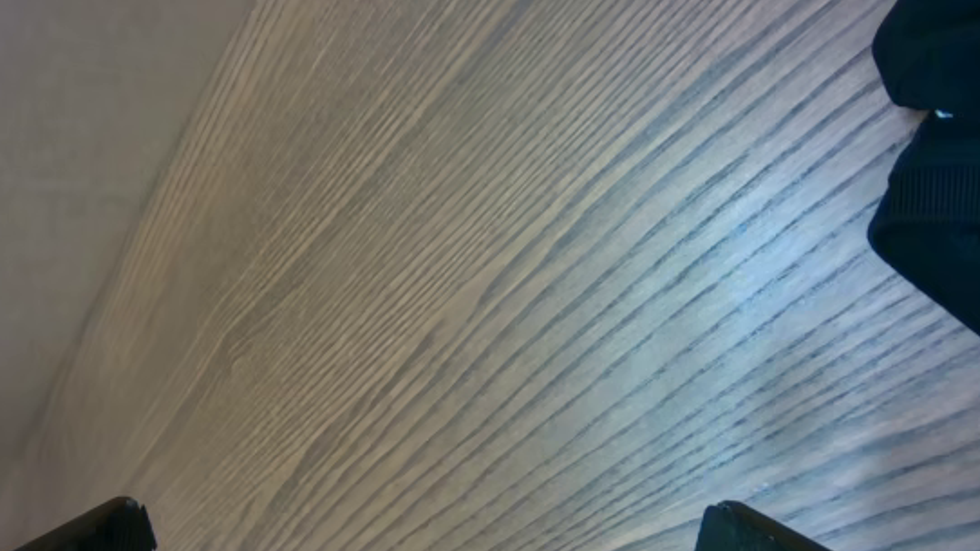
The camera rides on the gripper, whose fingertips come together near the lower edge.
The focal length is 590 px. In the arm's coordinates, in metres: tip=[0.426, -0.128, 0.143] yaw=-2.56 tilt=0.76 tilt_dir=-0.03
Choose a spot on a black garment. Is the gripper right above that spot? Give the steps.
Black garment: at (941, 44)
Spot straight below the gripper: (680, 402)
Gap right in the picture ≈ 0.069 m
Gap up in the picture ≈ 0.108 m
Picture right, in the arm's axes = (cos(yaw), sin(yaw)) = (cos(-2.56), sin(-2.56)) = (-0.836, -0.549)
Picture up, in the arm's axes = (-sin(yaw), cos(yaw)) = (0.549, -0.836)
Move = gap right × picture right + gap up × picture up = 0.069 × (-0.836, -0.549) + 0.108 × (0.549, -0.836) = (0.002, -0.128) m
Target = tip + move = (0.426, -0.128) + (0.002, -0.128) = (0.428, -0.256) m
Length of the move = √(0.002² + (-0.128)²) = 0.128 m
Lined up (within 0.02 m)? 0.128 ≥ 0.02, so no
